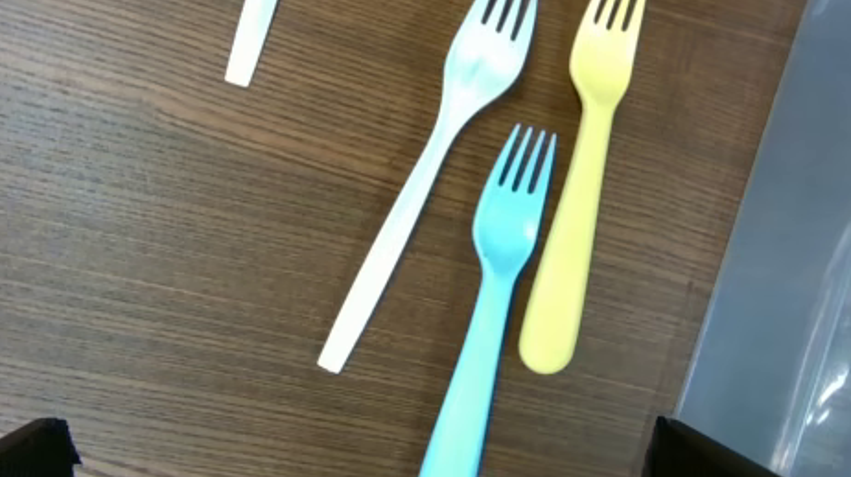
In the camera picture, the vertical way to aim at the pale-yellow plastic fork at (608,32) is up.
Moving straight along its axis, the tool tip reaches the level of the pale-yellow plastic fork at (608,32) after 7 inches.
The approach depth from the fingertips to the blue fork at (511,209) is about 5 inches.
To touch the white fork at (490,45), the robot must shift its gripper 2 inches right, 2 inches up and 6 inches forward.
